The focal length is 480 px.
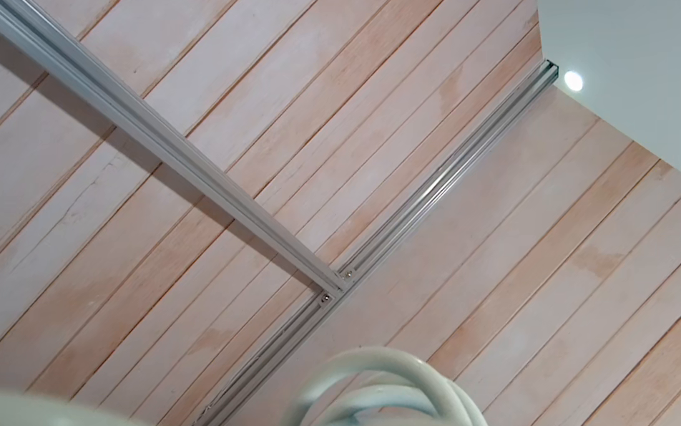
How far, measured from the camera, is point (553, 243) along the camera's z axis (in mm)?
803

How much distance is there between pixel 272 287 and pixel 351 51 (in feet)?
1.233

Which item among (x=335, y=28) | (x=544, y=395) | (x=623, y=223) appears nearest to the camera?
(x=335, y=28)

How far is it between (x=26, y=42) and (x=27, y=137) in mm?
112

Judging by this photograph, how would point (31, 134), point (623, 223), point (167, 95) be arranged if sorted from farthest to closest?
point (623, 223), point (167, 95), point (31, 134)

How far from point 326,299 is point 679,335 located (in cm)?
58.6

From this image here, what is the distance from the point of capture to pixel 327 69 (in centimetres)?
64.2

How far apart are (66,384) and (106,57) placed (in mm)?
410

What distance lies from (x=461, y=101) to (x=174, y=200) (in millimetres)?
496

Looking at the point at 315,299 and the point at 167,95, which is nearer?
the point at 167,95

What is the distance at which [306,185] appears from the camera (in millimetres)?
727

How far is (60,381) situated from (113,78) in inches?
15.92

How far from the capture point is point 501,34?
2.624ft

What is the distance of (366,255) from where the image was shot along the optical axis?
89.1 centimetres

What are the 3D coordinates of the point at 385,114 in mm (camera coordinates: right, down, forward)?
(73, -137, 746)

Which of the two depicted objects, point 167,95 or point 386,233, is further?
point 386,233

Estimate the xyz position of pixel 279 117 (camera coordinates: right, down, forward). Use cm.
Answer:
(-7.3, -11.0, 63.3)

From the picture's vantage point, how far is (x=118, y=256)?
598 millimetres

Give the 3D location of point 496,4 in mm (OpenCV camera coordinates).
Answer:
(246, -299, 755)

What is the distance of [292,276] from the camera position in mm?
828

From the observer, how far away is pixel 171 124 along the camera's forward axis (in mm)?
511

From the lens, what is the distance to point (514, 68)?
0.872m

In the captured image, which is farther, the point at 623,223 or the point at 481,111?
the point at 481,111
